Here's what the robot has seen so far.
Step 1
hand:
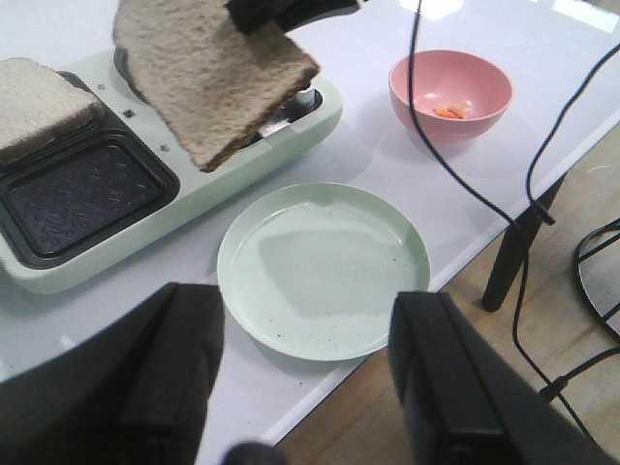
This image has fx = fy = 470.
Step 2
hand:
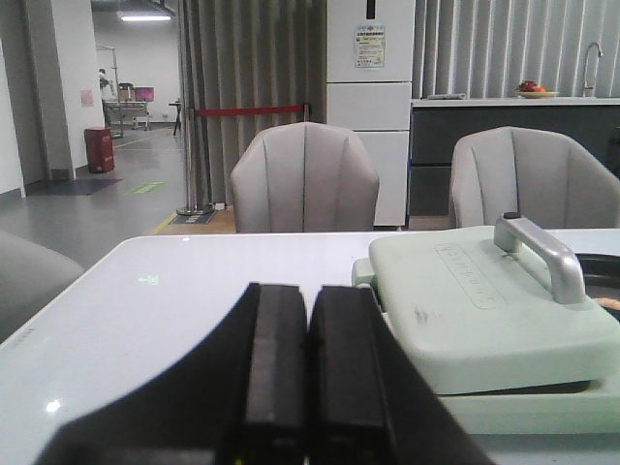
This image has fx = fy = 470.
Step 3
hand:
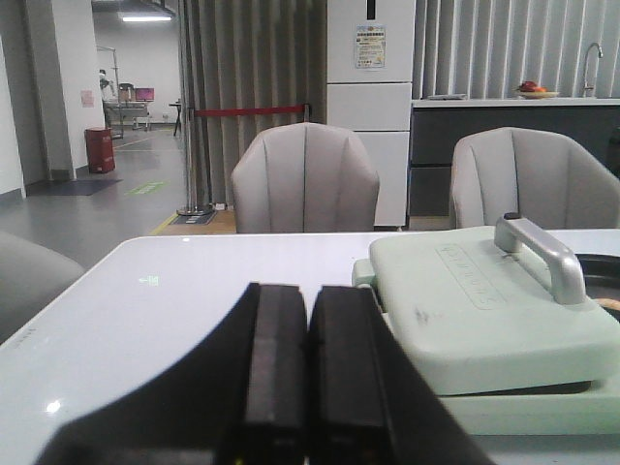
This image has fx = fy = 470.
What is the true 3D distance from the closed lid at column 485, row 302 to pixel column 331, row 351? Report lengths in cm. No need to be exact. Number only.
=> 35
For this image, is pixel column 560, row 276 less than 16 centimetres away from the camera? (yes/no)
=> No.
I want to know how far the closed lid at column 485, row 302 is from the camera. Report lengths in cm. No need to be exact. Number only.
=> 40
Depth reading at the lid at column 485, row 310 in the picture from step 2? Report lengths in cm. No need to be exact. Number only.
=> 39
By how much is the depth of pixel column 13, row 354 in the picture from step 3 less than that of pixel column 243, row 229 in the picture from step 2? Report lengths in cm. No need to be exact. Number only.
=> 107
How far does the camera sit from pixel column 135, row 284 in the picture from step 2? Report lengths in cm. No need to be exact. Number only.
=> 73
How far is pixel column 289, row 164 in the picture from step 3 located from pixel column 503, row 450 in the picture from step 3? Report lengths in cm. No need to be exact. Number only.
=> 134
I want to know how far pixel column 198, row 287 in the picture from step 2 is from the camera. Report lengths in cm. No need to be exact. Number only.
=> 71
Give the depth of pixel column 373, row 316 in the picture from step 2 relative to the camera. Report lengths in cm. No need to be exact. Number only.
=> 10
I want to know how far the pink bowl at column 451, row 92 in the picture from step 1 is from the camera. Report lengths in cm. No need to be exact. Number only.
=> 58
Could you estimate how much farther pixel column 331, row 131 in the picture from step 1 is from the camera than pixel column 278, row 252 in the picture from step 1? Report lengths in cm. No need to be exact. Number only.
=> 7
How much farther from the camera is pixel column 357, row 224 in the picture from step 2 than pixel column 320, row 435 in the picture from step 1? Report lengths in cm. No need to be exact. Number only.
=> 53
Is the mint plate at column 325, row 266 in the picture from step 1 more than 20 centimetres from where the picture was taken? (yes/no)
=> Yes.
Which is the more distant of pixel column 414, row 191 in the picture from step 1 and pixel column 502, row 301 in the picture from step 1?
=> pixel column 502, row 301 in the picture from step 1
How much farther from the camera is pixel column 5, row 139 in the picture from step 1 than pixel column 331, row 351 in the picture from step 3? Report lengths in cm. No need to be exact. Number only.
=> 33
